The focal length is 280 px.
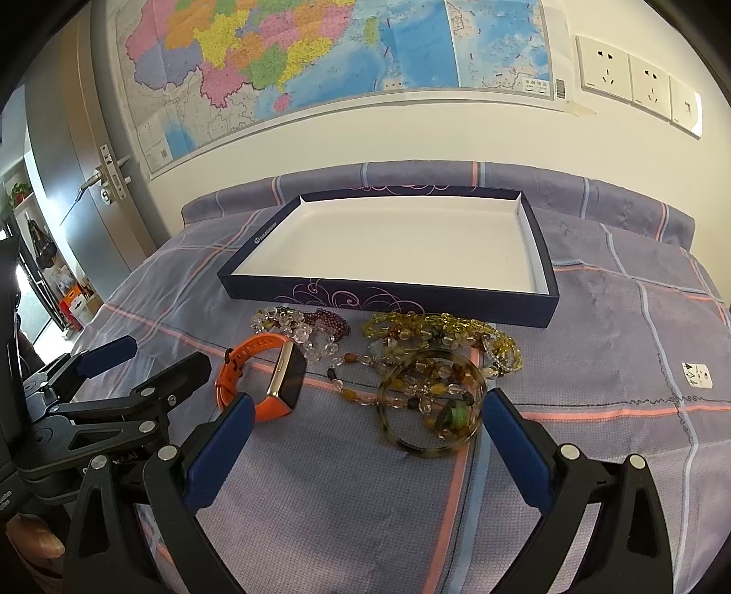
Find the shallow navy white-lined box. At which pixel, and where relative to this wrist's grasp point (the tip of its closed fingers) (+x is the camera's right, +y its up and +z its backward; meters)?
[539, 255], offset (0.147, 0.088, -0.074)

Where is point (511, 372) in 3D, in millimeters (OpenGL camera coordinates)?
(91, -36, -158)

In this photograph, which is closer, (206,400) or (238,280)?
(206,400)

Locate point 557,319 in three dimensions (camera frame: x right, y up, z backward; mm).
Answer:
(145, -2, -179)

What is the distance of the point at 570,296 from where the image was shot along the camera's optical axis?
0.191m

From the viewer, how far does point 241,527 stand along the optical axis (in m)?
0.114

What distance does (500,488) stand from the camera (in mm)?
111

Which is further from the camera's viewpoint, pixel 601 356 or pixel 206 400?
pixel 206 400

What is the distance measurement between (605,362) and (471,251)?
0.159m

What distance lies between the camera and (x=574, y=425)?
0.396 feet

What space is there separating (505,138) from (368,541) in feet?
1.472

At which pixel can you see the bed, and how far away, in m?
[319, 502], 0.123 m

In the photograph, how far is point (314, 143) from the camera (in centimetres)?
39.1

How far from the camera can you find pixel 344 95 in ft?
1.049

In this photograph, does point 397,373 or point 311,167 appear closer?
point 397,373

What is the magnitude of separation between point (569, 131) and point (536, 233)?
0.716 feet

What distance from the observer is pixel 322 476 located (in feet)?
0.441

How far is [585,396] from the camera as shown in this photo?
13.0 centimetres

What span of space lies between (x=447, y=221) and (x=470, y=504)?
27.6 centimetres
